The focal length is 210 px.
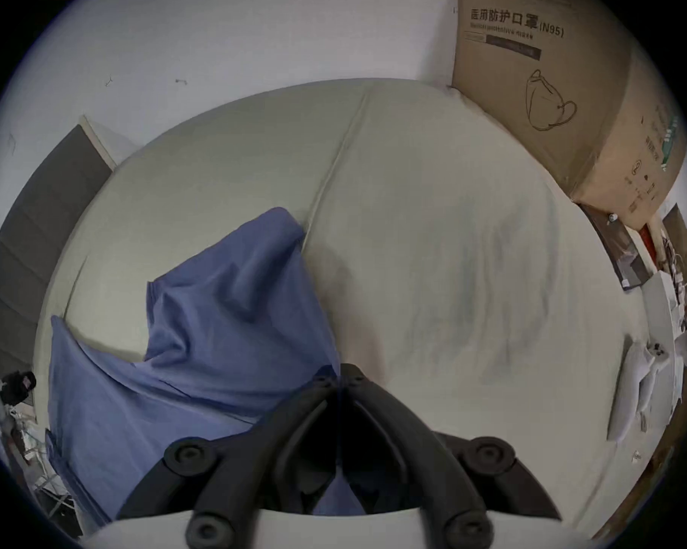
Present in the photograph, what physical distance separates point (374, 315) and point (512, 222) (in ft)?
0.590

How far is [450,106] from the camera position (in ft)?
1.118

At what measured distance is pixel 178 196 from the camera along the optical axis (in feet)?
0.788

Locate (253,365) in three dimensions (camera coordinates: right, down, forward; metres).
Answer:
(-0.068, 0.069, 0.144)

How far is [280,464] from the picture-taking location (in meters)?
0.042

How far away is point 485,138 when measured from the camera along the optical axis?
0.870ft

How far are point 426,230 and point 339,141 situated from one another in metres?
0.181

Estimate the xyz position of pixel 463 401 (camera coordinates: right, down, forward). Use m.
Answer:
(0.079, 0.082, 0.109)

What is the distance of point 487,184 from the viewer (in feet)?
0.668

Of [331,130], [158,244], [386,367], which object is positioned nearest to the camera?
[386,367]

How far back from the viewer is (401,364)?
0.411ft

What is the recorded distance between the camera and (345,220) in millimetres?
183

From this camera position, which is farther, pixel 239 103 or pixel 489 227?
pixel 239 103

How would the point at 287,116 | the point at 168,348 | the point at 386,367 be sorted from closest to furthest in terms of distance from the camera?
1. the point at 386,367
2. the point at 168,348
3. the point at 287,116

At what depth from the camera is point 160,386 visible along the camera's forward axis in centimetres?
13.0

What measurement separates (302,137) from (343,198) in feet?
0.529

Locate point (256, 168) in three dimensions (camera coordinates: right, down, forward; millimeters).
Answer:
(-112, -139, 242)

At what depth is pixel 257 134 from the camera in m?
0.302

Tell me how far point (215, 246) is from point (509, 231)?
0.949ft

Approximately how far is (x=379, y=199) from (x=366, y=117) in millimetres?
217

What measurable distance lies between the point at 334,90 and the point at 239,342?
1.892ft

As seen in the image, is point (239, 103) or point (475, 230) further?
point (239, 103)

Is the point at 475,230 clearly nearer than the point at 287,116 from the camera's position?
Yes
